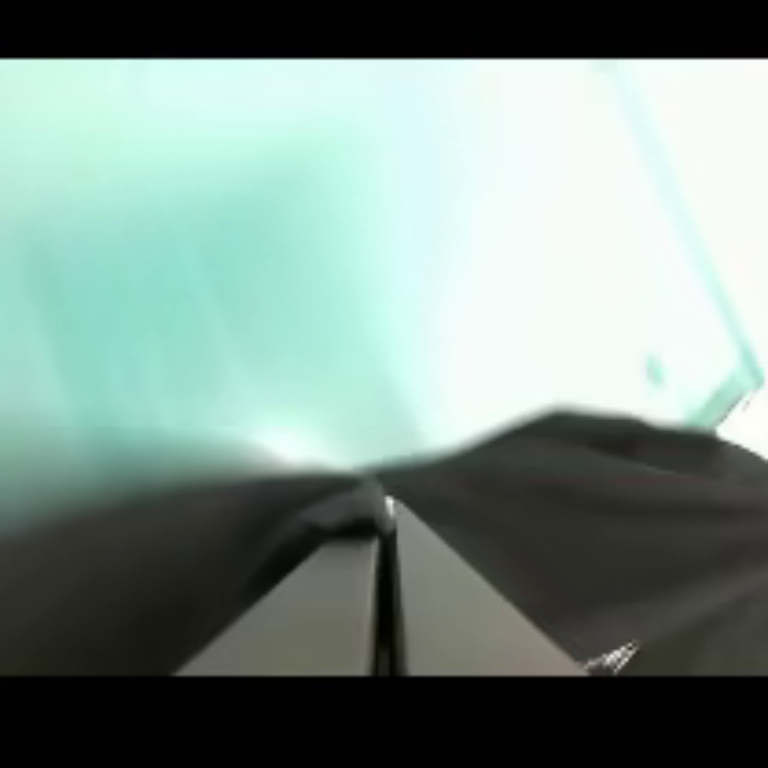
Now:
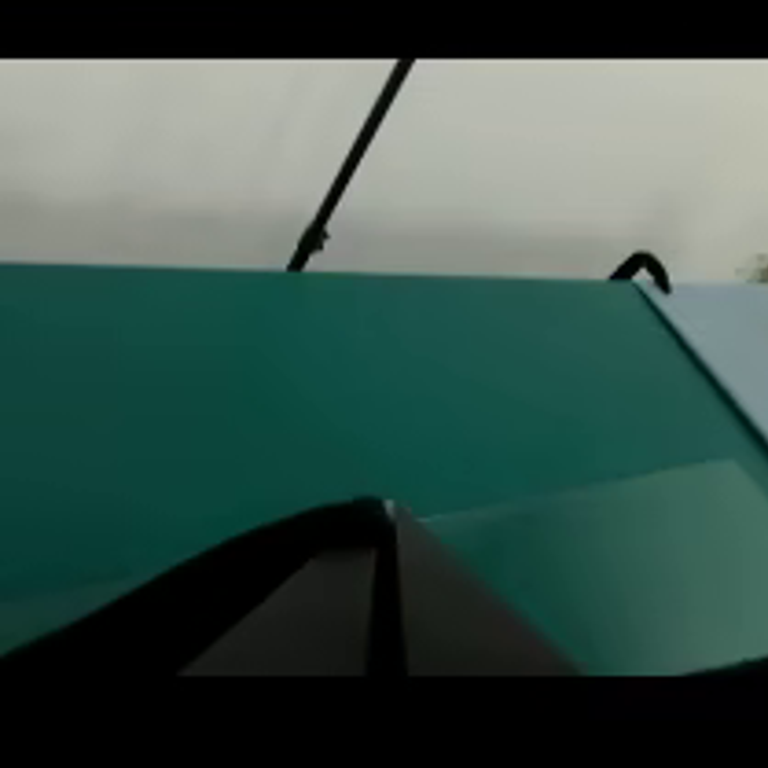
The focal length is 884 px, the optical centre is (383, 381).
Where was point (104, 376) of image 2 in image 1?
out of view
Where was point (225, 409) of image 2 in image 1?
out of view
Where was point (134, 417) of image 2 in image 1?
out of view
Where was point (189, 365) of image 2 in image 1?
out of view
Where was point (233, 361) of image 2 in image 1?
out of view
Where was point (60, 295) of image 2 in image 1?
out of view
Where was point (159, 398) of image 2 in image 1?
out of view
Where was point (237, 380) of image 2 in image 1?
out of view
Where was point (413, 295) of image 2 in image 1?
out of view
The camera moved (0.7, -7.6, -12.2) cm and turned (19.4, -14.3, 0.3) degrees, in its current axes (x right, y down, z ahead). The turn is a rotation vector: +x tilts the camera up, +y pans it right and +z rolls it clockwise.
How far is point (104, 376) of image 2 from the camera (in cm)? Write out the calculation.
In image 1: out of view, so can't triangulate
Depth ~ 71.7 cm
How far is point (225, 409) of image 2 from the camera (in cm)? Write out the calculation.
In image 1: out of view, so can't triangulate
Depth ~ 75.0 cm
